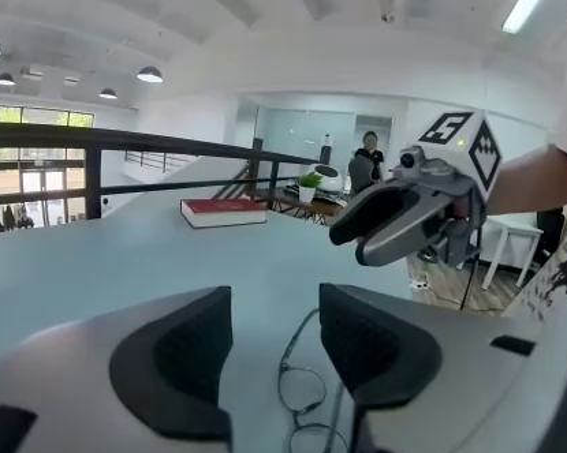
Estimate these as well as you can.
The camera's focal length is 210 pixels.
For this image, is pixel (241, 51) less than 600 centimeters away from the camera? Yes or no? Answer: Yes
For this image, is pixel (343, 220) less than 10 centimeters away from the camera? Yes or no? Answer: No
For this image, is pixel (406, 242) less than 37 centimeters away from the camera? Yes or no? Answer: Yes
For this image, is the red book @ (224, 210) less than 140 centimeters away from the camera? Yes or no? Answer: Yes
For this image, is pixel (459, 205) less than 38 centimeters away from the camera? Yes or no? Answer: Yes
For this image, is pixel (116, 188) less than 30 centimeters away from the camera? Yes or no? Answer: No
